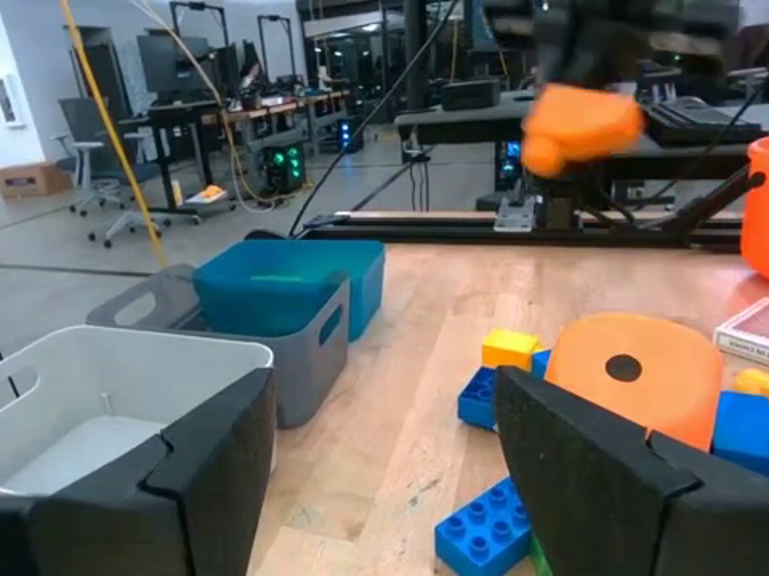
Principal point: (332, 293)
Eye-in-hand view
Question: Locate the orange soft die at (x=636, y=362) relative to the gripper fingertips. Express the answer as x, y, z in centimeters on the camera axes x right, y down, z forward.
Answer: [14.9, 1.7, 15.9]

